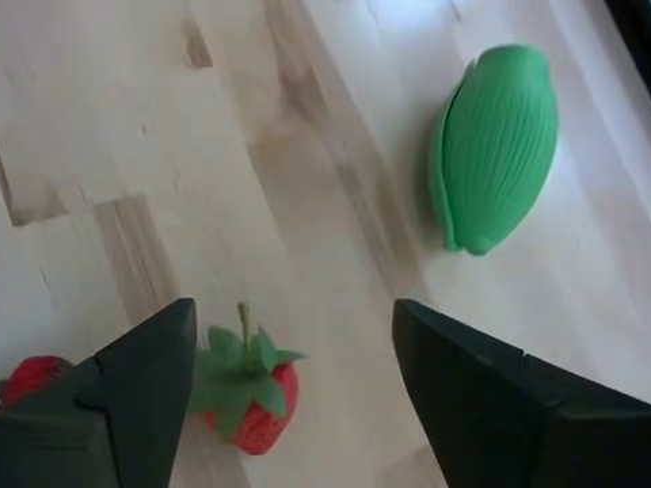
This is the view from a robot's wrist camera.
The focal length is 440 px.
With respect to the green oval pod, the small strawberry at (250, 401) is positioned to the left in the frame.
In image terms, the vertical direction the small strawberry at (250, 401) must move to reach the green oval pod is up.
